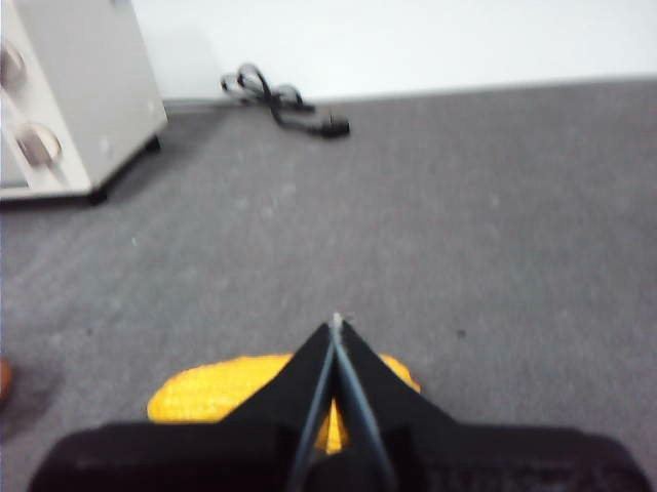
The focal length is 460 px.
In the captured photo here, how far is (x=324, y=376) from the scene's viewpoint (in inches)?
4.12

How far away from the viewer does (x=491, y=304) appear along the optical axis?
0.306 metres

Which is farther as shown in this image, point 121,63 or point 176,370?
point 121,63

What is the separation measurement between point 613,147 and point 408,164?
216mm

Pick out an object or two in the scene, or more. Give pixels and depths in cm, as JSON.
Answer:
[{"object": "corn", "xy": [206, 394], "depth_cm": 22.3}]

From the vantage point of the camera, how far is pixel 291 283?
345 millimetres

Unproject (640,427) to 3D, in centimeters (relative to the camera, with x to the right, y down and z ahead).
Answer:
(14.7, 8.9, 22.5)

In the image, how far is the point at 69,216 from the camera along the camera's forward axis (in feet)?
1.531

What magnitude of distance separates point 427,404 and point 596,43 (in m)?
0.754

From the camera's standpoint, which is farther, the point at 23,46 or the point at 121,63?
the point at 121,63

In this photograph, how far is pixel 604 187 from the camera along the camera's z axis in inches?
16.64

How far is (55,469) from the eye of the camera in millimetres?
52

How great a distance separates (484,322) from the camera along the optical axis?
293mm

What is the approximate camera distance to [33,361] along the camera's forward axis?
299mm

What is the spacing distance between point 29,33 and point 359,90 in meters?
0.462

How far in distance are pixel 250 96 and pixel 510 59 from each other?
1.298 ft

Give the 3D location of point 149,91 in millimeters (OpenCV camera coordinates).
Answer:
(-229, -188, 570)

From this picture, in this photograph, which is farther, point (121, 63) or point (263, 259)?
point (121, 63)
